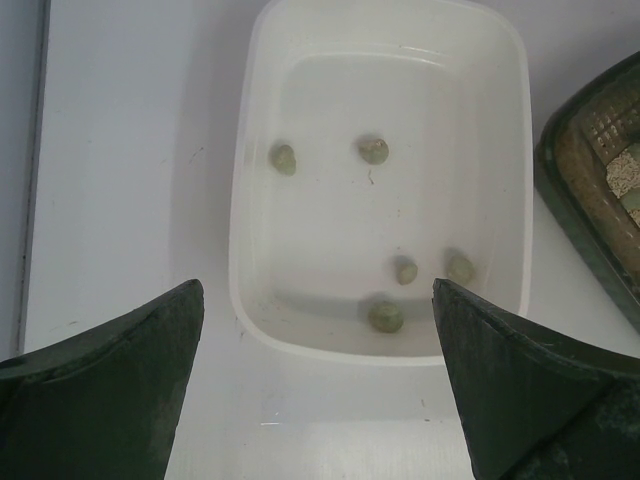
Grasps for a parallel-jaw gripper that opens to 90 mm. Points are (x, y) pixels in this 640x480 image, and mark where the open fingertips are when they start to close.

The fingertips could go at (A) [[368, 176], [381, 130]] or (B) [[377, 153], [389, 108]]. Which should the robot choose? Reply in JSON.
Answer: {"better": "A", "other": "finger_hits_object"}

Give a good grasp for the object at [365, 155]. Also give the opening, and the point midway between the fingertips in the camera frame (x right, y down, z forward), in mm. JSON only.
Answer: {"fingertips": [[368, 176], [381, 130]], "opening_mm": 56, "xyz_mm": [58, -98, 439]}

